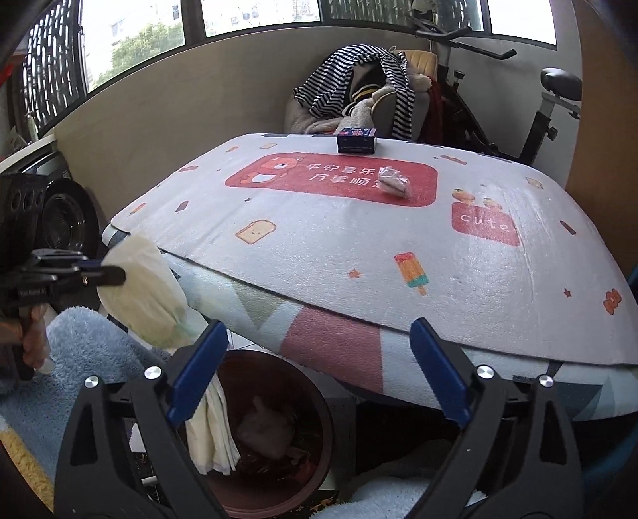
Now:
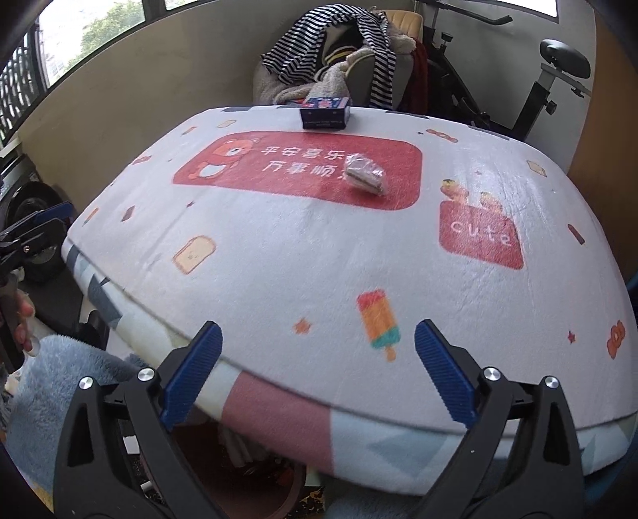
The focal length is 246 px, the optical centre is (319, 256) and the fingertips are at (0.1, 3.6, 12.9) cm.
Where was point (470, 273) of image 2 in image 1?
[477, 246]
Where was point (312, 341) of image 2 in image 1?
[362, 283]
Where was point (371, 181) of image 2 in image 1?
[399, 186]
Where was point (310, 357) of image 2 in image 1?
[361, 293]
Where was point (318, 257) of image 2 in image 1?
[362, 234]
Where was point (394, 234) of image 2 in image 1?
[419, 221]
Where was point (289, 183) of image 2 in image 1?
[333, 188]
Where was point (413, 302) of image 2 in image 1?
[435, 261]
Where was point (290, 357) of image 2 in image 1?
[345, 293]
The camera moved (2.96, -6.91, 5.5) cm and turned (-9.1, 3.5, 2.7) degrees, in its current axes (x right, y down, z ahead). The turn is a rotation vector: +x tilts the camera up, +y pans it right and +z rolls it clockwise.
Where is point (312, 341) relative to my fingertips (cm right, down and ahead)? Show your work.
Same point in image 1: (362, 283)
Lens distortion: small
Corrected for the turn = (362, 283) rotated by (9.1, -3.5, -2.7) degrees = (347, 242)
Parallax in y = 242 - 341 = -99 px
Pixels from centre = 242 - 256 = -14 px
Depth = (focal length × move down - pixels from centre × move ahead) / parallax = (246 × (-6.91) - (-14) × 5.5) / (-99) = (-1699.86 - (-77)) / (-99) = -1622.86 / (-99) = 16.4 cm
Right of the camera ≈ -0.5 cm
Down from the camera ≈ 5.9 cm
Offset = (right, down, depth) - fingertips = (-0.5, 5.9, 16.4) - (0.1, 3.6, 12.9) = (-0.6, 2.3, 3.5) cm
Would closing now pinch that exact spot? no
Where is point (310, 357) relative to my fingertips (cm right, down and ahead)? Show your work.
Same point in image 1: (361, 293)
Lens distortion: small
Corrected for the turn = (361, 293) rotated by (9.1, -3.5, -2.7) degrees = (346, 252)
Parallax in y = 252 - 357 = -105 px
Pixels from centre = 252 - 256 = -4 px
Depth = (focal length × move down - pixels from centre × move ahead) / parallax = (246 × (-6.91) - (-4) × 5.5) / (-105) = (-1699.86 - (-22)) / (-105) = -1677.86 / (-105) = 16.0 cm
Right of the camera ≈ -0.7 cm
Down from the camera ≈ 7.0 cm
Offset = (right, down, depth) - fingertips = (-0.7, 7.0, 16.0) - (0.1, 3.6, 12.9) = (-0.8, 3.4, 3.1) cm
Would closing now pinch that exact spot? no
